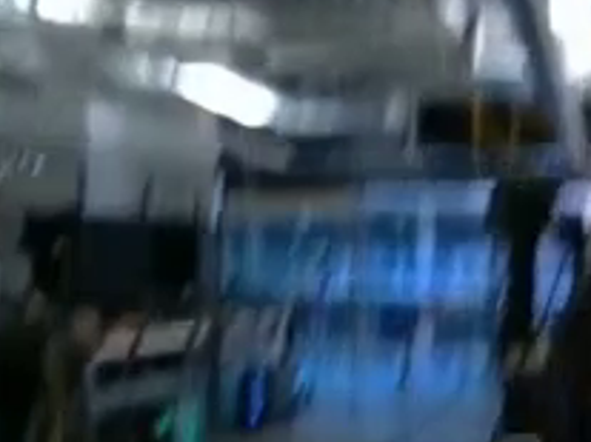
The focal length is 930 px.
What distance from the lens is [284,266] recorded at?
5.808m

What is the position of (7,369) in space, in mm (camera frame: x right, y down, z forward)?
(-1458, 791, 5252)

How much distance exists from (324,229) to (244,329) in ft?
2.549

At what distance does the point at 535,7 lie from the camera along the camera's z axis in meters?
4.297

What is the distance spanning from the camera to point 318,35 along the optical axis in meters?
5.540

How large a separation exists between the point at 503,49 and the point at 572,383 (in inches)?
198.02

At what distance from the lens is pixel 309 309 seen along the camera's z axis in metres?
5.761

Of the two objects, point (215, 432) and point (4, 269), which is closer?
point (4, 269)

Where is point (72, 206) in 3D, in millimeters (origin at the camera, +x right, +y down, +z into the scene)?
(-1178, -63, 5546)

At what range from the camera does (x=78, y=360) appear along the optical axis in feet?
17.280

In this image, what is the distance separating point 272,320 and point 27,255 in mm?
1386

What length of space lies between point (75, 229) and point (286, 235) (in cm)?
117.3

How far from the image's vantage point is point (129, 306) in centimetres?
550.7

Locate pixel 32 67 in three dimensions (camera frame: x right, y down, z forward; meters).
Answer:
(-1.388, -0.832, 5.660)

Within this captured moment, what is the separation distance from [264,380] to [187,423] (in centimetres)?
52.0

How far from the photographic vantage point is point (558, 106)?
5.025 meters

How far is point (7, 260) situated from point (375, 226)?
6.569 feet

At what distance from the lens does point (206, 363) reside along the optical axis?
5.767m

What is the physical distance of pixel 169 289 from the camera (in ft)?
18.686
